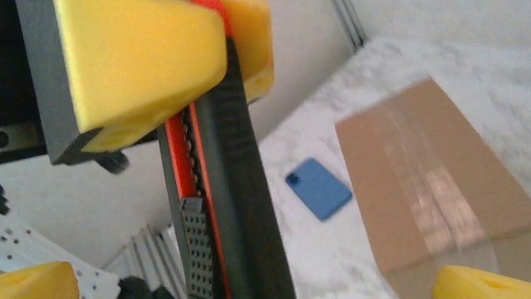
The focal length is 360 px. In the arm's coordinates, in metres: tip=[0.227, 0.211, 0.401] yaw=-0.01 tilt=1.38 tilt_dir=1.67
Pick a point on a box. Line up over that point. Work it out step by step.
Box: pixel (441, 204)
Going straight down, the gripper lands at: (255, 282)
Gap right in the picture ≈ 0.069 m
Gap up in the picture ≈ 0.175 m
Picture right, in the arm's axes = (cos(yaw), sin(yaw)) = (cos(-0.01), sin(-0.01)) = (1.000, -0.010)
Picture up, in the arm's axes = (-sin(yaw), cos(yaw)) = (0.010, 1.000)
Move = gap right · picture right + gap up · picture up = 0.069 · (1.000, -0.010) + 0.175 · (0.010, 1.000) = (0.071, 0.174) m
New position = tip + move = (0.227, 0.211) + (0.071, 0.174) = (0.298, 0.385) m
Distance to move = √(0.071² + 0.174²) = 0.188 m
Already lined up (within 0.02 m)? 0.188 ≥ 0.02, so no
